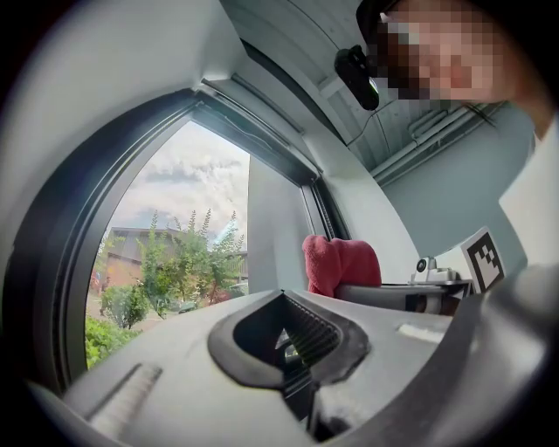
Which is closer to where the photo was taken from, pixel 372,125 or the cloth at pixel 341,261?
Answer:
The closer one is the cloth at pixel 341,261.
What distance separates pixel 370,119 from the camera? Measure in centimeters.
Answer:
Looks like 120.1 cm.
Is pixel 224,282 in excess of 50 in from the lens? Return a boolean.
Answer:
true
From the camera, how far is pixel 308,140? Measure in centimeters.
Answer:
Looks like 95.8 cm.
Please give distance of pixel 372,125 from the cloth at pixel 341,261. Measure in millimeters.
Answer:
Close to 2080 mm.
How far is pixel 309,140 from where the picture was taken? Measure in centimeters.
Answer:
Close to 95.2 cm.
